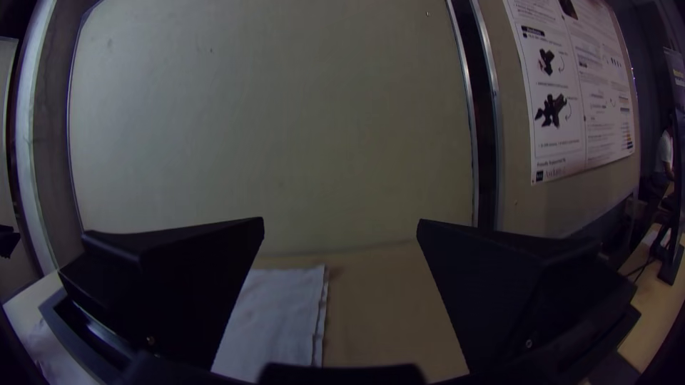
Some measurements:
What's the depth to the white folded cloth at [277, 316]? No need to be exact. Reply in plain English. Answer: In camera coordinates, the white folded cloth at [277, 316] has a depth of 34cm.
